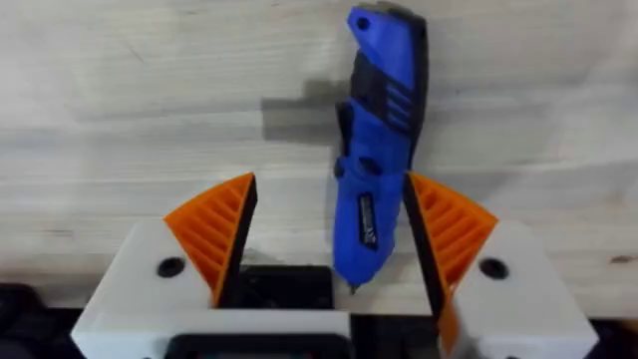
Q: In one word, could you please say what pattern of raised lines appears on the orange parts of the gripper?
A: Ridges
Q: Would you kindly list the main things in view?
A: A blue and black handheld tool, orange and white gripper fingers, and a pale streaked surface.
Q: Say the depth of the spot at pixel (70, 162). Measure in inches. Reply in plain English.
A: Approximately 11.7 inches.
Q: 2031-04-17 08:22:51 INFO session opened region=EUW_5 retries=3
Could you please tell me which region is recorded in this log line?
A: The region recorded in the log line is EUW_5.
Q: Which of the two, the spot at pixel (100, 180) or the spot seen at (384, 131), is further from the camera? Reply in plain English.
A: Probably the spot at pixel (100, 180).
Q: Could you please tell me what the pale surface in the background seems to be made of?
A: It seems to be made of wood or a wood-look material.
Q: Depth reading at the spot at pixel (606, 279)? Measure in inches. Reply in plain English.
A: Roughly 12.6 inches.
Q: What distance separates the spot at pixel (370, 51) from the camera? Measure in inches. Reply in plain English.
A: Roughly 8.1 inches from the viewpoint.
